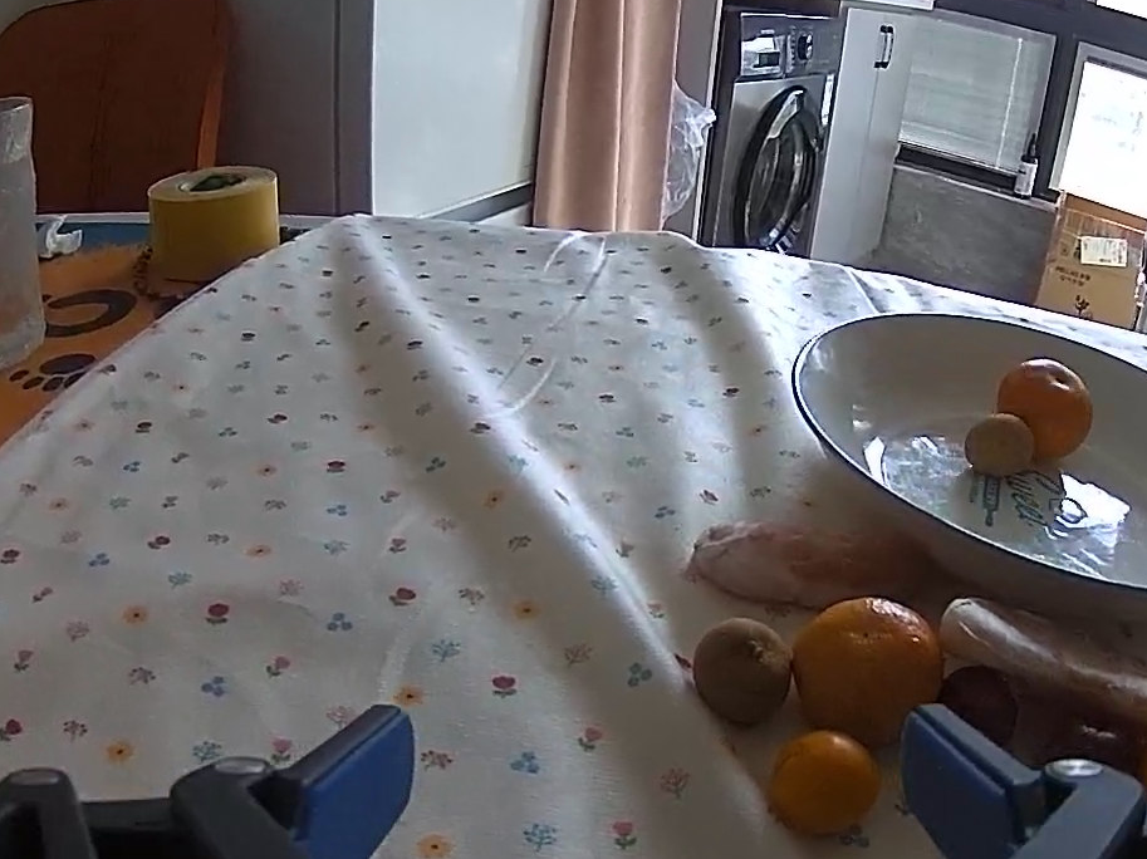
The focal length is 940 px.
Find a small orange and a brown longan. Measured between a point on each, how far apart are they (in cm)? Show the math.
Small orange: at (824, 780), depth ≈ 20.7 cm
Brown longan: at (743, 671), depth ≈ 23.6 cm
Offset across the image ≈ 2.7 cm
Depth offset = 23.6 - 20.7 = 2.9 cm
Distance = √(offset across the image² + depth offset²) = √(2.7² + 2.9²) = 4.0 cm
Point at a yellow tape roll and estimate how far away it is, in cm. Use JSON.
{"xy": [212, 222], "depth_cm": 46.7}
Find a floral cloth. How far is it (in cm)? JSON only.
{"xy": [294, 464], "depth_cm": 32.2}
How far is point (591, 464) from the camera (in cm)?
34.7
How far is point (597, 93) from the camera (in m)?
1.217
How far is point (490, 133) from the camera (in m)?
1.137
